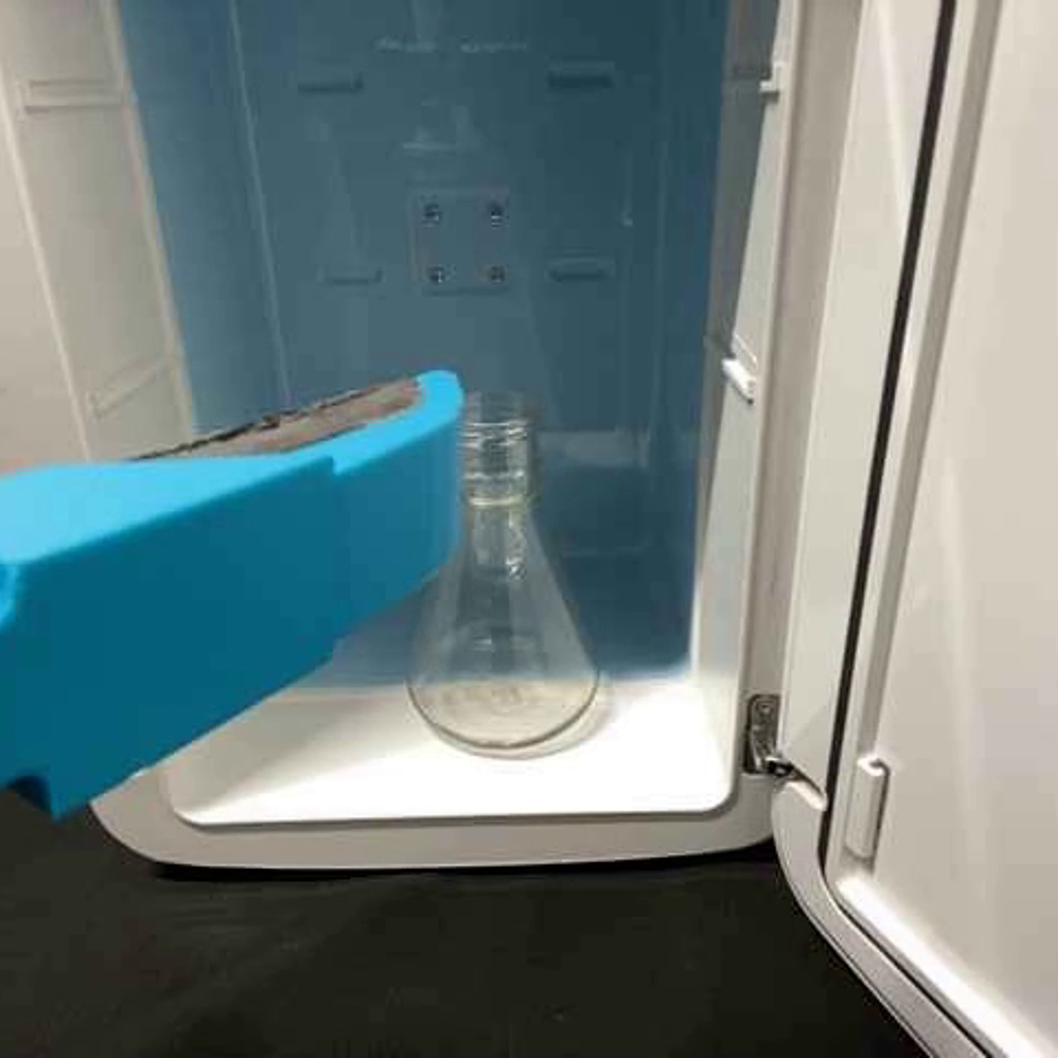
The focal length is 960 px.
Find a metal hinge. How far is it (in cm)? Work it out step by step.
Pixel: (761, 710)
Edges: (768, 695), (768, 774)
Size in the image = 774 − 695 = 79 px
True size ≈ 2.8 cm
Depth = focal length × true size ÷ size in the image = 960 × 2.8 ÷ 79 = 34.0 cm
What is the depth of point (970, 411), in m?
0.246
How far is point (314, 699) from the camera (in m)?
0.431
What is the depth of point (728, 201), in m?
0.332
